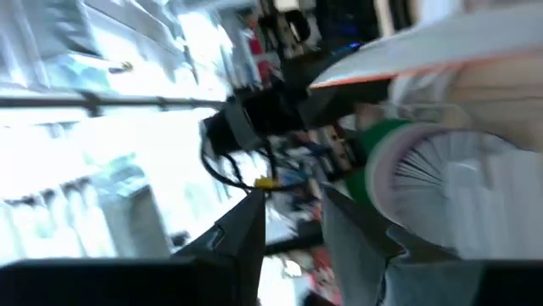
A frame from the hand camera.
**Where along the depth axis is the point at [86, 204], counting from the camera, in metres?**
about 2.055 metres

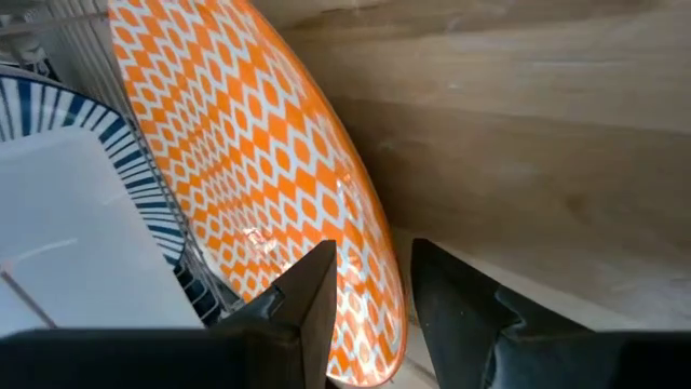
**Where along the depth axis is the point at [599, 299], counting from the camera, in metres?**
about 0.078 metres

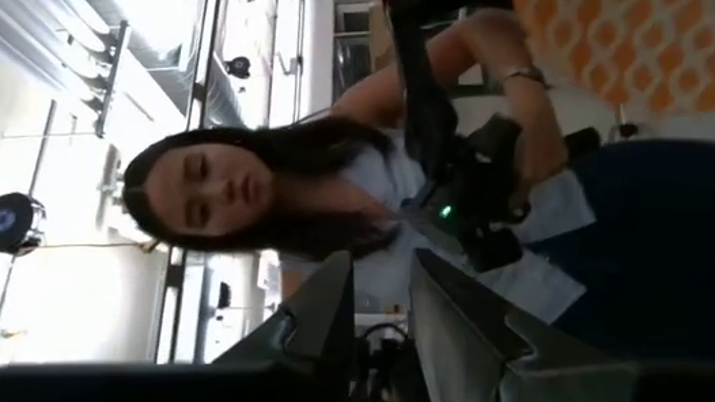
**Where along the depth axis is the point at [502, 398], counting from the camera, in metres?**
about 0.062 metres

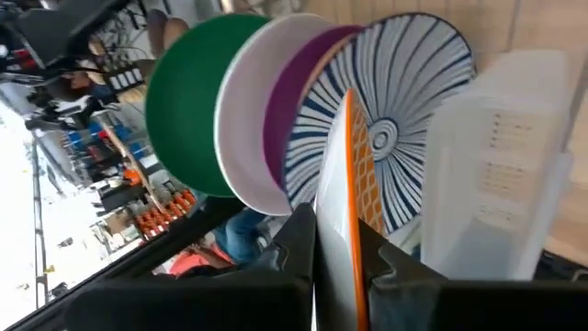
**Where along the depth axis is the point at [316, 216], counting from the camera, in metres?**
about 0.091 metres

